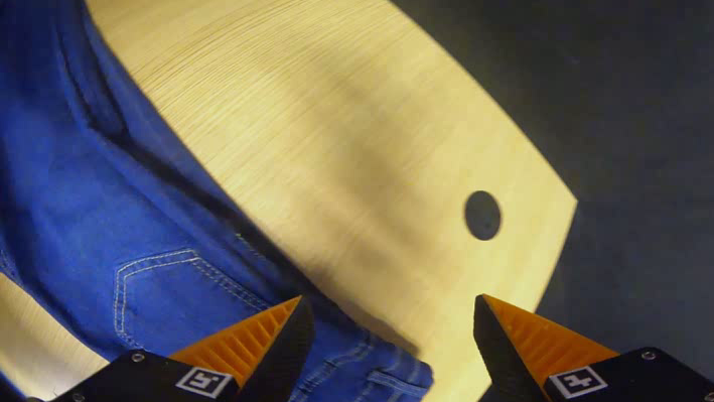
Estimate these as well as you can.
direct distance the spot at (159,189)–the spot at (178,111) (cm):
7
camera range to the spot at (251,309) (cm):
22
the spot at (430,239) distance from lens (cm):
29
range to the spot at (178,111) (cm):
23
